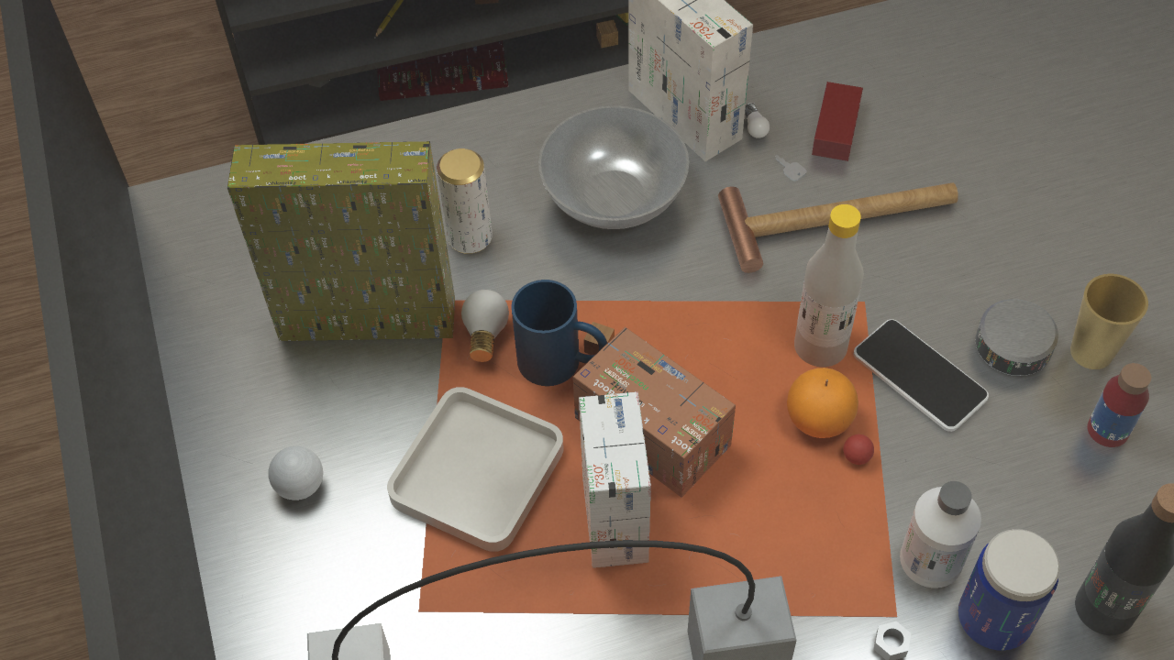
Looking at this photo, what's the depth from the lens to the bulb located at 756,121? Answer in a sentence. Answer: The bulb located at 756,121 sits 1.85 m from the camera.
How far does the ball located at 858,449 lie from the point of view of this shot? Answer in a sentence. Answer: The camera's distance to the ball located at 858,449 comes out to 1.58 m.
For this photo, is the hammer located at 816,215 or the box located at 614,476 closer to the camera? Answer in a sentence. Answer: Of the hammer located at 816,215 and the box located at 614,476, the camera is closer to the box.
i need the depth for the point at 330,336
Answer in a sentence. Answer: From the look of it, the point at 330,336 is 1.71 m from the camera.
